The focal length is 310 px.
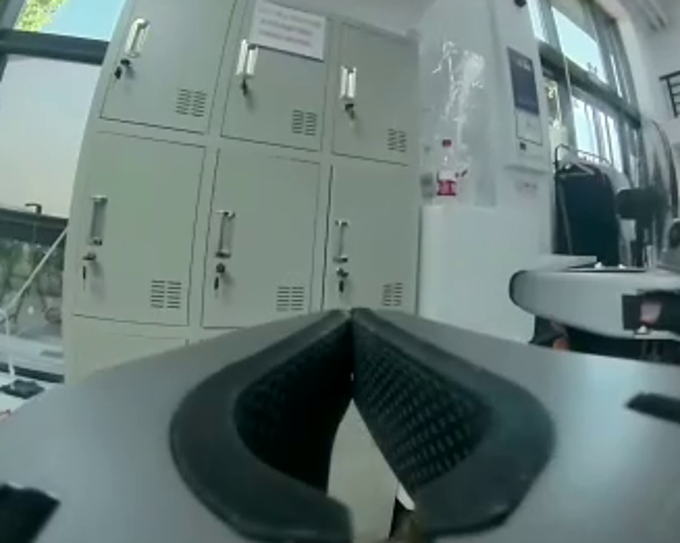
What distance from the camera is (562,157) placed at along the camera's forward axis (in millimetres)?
1910

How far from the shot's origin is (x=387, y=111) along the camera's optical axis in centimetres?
83.4

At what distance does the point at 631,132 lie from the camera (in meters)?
3.210

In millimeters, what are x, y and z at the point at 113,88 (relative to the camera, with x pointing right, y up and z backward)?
(-545, 384, -554)

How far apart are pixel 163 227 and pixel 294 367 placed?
70.0cm

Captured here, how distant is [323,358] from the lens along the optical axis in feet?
0.345

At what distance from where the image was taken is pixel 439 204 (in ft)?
2.937

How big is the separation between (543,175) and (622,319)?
86.41 inches

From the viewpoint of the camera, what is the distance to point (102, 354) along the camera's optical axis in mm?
658

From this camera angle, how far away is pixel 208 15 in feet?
1.943

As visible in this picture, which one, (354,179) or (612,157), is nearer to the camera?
(354,179)

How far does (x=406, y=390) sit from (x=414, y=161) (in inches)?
35.53

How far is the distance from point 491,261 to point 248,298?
0.752m

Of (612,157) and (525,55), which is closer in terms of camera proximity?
(525,55)

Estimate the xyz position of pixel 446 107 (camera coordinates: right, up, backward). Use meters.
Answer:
(0.398, 0.583, -1.000)

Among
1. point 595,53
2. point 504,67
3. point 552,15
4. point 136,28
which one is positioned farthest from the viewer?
point 595,53

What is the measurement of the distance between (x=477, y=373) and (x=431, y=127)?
1.080 metres

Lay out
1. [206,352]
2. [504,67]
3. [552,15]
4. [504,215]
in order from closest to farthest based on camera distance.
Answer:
[206,352]
[504,215]
[504,67]
[552,15]

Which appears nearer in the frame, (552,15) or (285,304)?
(285,304)

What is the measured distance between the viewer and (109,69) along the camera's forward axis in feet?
1.767

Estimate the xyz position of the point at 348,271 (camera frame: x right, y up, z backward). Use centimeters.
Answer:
(2.2, -0.1, -85.6)

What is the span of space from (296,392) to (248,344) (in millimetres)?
20

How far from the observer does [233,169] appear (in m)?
0.701
